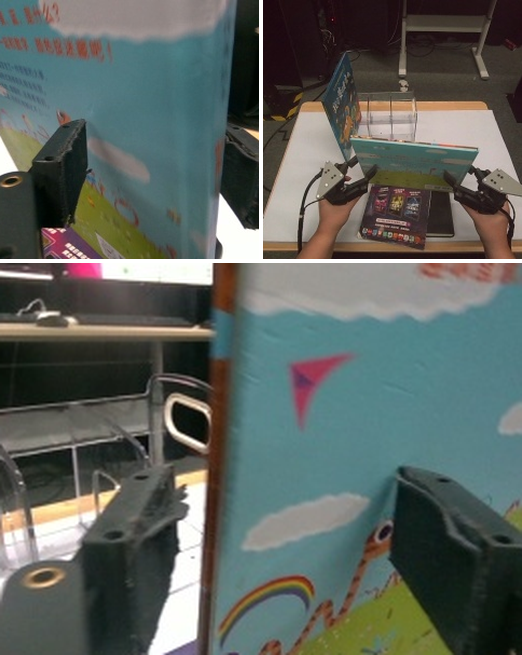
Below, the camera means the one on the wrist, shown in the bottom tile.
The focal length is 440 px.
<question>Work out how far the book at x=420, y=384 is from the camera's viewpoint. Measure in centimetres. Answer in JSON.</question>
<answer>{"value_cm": 8.9}</answer>
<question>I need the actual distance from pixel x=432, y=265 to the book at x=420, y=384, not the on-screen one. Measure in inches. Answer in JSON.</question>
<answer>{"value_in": 1.0}</answer>
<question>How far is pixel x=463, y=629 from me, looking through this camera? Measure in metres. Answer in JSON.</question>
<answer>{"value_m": 0.074}</answer>
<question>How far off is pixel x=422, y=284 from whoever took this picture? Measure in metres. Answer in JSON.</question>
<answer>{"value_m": 0.094}</answer>
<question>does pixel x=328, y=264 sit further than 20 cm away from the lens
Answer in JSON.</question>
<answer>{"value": false}</answer>
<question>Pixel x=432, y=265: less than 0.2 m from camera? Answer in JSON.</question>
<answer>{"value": true}</answer>
